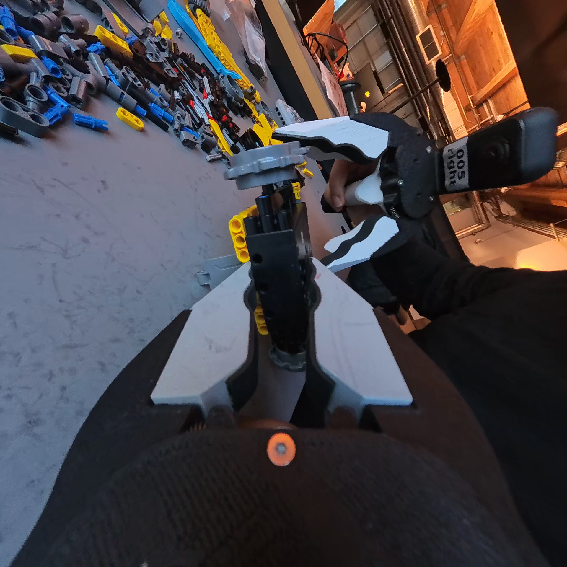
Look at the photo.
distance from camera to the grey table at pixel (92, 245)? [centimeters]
About 11.3 centimeters.
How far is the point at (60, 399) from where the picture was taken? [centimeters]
About 8.6 centimeters.
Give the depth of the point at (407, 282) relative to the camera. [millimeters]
About 409 millimeters.
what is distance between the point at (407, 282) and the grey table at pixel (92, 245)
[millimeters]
About 424 millimeters.
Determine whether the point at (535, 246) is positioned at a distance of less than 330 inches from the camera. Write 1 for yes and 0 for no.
1
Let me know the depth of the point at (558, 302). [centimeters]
About 24.3 centimeters.
